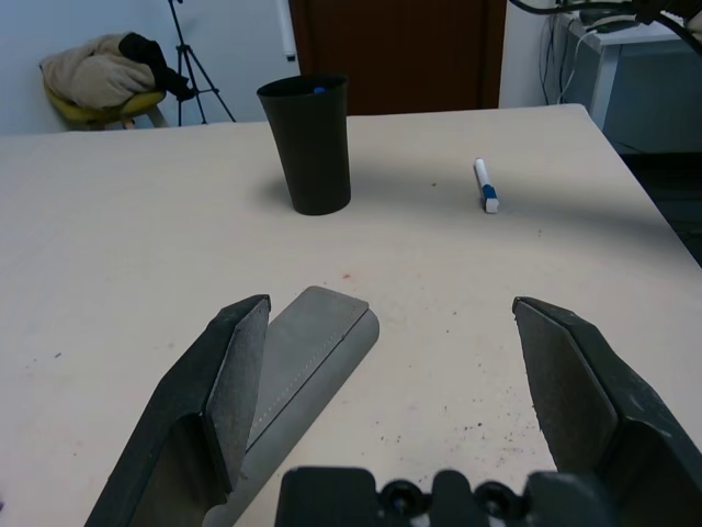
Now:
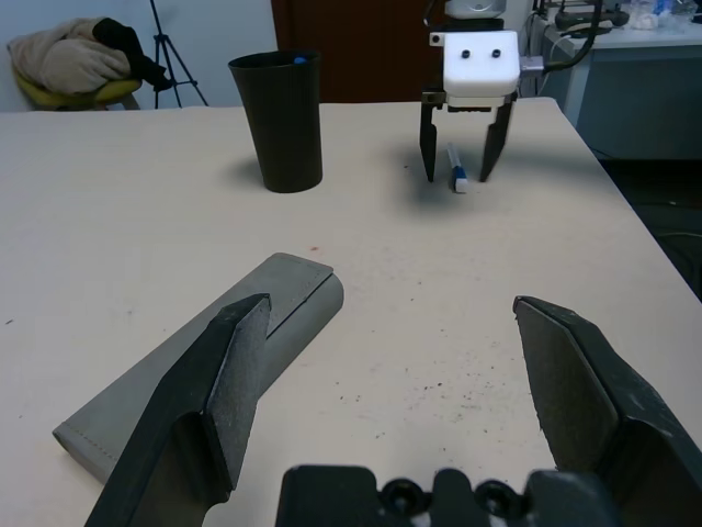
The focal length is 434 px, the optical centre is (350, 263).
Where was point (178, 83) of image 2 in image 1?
[200, 92]
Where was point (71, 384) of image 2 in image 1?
[119, 421]
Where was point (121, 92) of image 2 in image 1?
[146, 104]
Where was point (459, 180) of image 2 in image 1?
[489, 200]
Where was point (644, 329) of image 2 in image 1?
[690, 365]
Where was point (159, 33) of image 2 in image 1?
[181, 43]
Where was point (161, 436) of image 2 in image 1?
on the gripper
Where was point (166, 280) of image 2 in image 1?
[202, 311]
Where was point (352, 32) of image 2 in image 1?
[371, 35]
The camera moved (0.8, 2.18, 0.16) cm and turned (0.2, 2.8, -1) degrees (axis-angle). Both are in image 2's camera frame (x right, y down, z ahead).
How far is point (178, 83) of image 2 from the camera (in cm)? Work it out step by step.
In image 1: (200, 92)
Lens distortion: small
Corrected for the turn = (200, 92) rotated by (-0.2, -2.8, 1) degrees = (179, 88)
Disparity in y = 88 - 83 = 5 px, too small to triangulate
Estimated depth ≈ 217.9 cm
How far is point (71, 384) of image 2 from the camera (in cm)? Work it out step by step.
In image 1: (119, 421)
Lens distortion: small
Corrected for the turn = (119, 421) rotated by (-0.2, -2.8, 1) degrees = (88, 423)
Disparity in y = 423 - 384 = 39 px
Pixels from centre = 423 - 263 = 160 px
Depth = (focal length · move down - pixels from centre · move ahead) / disparity = (434 · 2.18 - 160 · 0.16) / 39 = (946.12 - 25.6) / 39 = 920.52 / 39 = 23.6 cm
